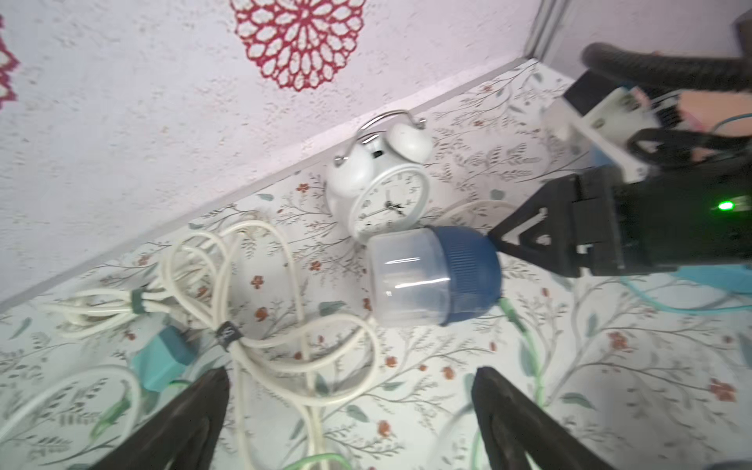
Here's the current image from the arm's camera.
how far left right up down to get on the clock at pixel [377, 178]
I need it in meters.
0.016 m to the right, 0.027 m up.

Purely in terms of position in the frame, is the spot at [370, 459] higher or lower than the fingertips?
Lower.

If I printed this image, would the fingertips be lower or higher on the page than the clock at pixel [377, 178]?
Lower.

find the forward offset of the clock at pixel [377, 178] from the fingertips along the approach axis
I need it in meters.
0.153 m.

